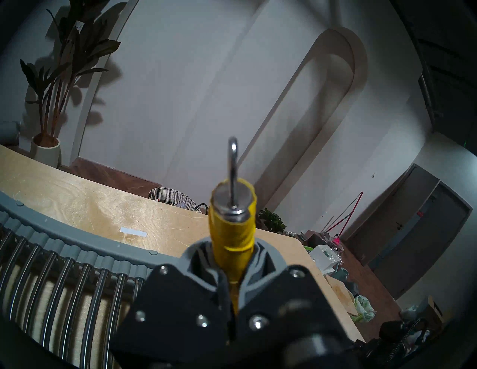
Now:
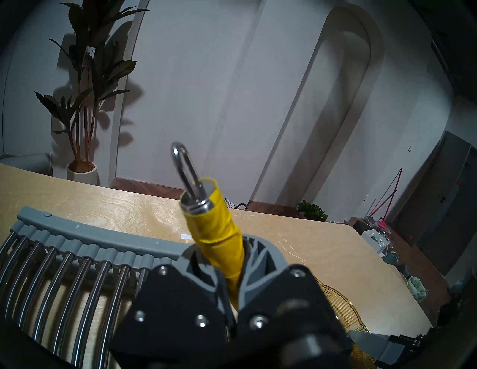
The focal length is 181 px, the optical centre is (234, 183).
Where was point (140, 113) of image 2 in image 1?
[114, 94]
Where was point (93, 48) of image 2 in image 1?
[82, 23]
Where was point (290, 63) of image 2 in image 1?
[272, 75]
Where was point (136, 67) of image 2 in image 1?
[119, 48]
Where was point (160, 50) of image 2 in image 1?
[147, 35]
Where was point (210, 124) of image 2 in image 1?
[184, 119]
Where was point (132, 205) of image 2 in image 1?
[78, 190]
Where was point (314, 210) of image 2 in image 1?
[274, 219]
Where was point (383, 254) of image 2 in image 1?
[333, 270]
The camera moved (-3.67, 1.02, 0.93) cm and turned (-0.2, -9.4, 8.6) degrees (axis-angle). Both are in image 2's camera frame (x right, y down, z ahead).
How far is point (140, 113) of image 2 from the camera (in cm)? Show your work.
Same point in image 1: (114, 94)
Lens distortion: too large to triangulate
Estimated depth ~ 141.3 cm
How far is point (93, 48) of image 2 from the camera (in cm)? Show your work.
Same point in image 1: (82, 23)
Lens distortion: too large to triangulate
Estimated depth ~ 84.7 cm
